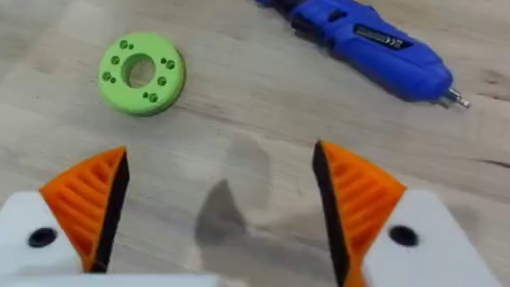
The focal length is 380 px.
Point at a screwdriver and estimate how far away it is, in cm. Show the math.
Location: (354, 32)
Edge pixels: (348, 63), (379, 15)
Size in pixels = √((379 − 348)² + (63 − 15)²) = 57 px
True size ≈ 5.1 cm
Distance from the camera = focal length × true size / size in pixels = 380 × 5.1 / 57 = 34.0 cm
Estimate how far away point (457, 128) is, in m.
0.364
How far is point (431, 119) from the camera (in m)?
0.369
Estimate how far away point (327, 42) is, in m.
0.373
